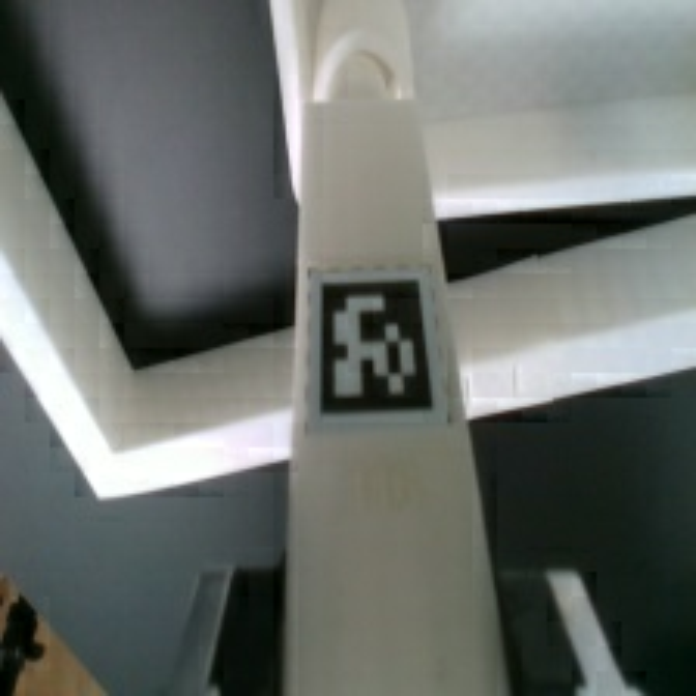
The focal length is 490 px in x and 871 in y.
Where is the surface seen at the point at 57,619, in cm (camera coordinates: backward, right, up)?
(-37.9, -22.8, -12.0)

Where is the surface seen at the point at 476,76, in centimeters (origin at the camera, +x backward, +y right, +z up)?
(-17.8, 4.5, 5.4)

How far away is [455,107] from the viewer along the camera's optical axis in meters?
0.183

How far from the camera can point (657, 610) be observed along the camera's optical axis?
0.352m

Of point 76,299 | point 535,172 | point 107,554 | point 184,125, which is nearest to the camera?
point 535,172

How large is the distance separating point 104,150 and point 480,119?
0.149m

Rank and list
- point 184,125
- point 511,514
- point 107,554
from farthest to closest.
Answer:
1. point 107,554
2. point 511,514
3. point 184,125

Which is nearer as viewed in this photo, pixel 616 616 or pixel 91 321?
pixel 91 321

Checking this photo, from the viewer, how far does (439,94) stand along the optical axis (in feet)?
0.593

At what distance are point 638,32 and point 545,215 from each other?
0.052 metres

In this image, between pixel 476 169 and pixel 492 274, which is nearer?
pixel 476 169

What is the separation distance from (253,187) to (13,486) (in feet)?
0.692

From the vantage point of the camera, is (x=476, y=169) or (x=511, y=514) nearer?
(x=476, y=169)

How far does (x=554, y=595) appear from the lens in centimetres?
7.8

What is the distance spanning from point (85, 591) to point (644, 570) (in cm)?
39.0

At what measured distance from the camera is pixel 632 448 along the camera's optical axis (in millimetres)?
274

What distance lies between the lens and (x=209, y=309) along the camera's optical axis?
236mm

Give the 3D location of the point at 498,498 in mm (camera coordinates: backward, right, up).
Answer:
(-298, 88, -53)

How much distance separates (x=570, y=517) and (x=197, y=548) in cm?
24.1

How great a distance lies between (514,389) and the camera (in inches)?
8.26

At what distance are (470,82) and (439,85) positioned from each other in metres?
0.011

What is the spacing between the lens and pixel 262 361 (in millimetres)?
236

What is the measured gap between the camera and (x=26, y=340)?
20.0 cm
